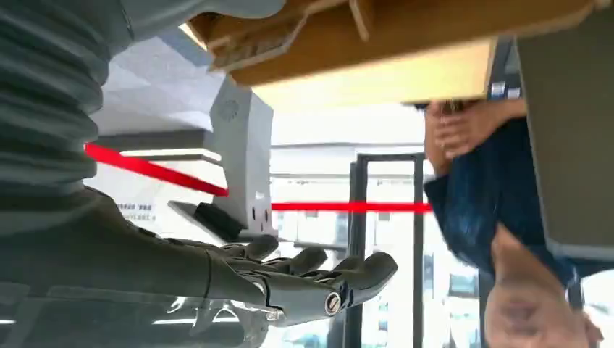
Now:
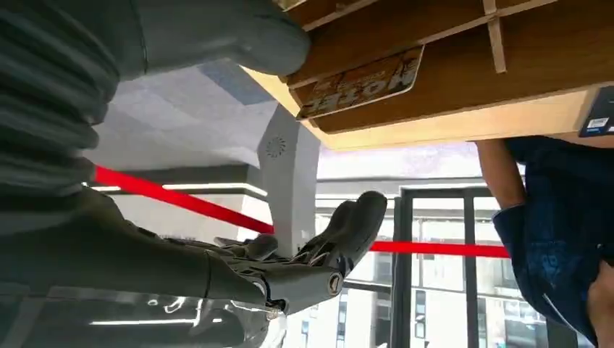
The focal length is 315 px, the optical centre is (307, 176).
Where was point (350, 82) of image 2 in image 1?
[250, 42]
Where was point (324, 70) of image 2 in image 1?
[232, 32]
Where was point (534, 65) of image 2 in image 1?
[389, 33]
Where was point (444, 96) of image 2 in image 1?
[328, 56]
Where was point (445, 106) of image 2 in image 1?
[328, 64]
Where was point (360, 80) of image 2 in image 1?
[257, 41]
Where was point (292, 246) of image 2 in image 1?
[246, 208]
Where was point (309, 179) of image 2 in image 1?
[263, 144]
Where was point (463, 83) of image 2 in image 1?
[342, 46]
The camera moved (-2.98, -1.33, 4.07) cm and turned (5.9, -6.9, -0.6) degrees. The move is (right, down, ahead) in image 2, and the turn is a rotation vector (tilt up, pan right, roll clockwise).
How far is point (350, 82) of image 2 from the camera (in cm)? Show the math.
In image 1: (250, 42)
Lens distortion: small
With the camera's turn undone = (250, 42) rotated by (-5.9, 6.9, 0.6) degrees = (291, 80)
Disparity in x = 291 - 350 = -59 px
Pixels from centre = 291 - 307 = -16 px
Depth = (focal length * move right - pixels from centre * move ahead) / disparity = (315 * (-2.98) - (-16) * 4.07) / (-59) = (-938.7 - (-65.12)) / (-59) = -873.58 / (-59) = 14.8 cm
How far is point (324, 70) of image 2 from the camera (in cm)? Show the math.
In image 1: (232, 32)
Lens distortion: small
With the camera's turn undone = (232, 32) rotated by (-5.9, 6.9, 0.6) degrees = (275, 72)
Disparity in x = 275 - 324 = -49 px
Pixels from centre = 275 - 307 = -32 px
Depth = (focal length * move right - pixels from centre * move ahead) / disparity = (315 * (-2.98) - (-32) * 4.07) / (-49) = (-938.7 - (-130.24)) / (-49) = -808.46 / (-49) = 16.5 cm
